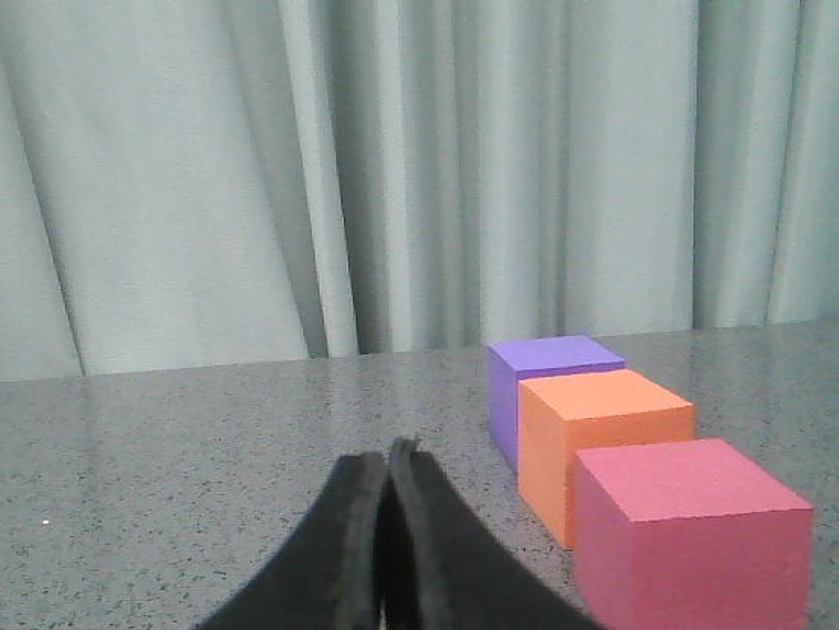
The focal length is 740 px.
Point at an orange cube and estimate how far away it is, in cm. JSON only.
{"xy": [571, 412], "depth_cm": 32.2}
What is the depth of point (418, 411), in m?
0.514
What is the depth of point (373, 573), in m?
0.091
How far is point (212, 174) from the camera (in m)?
0.618
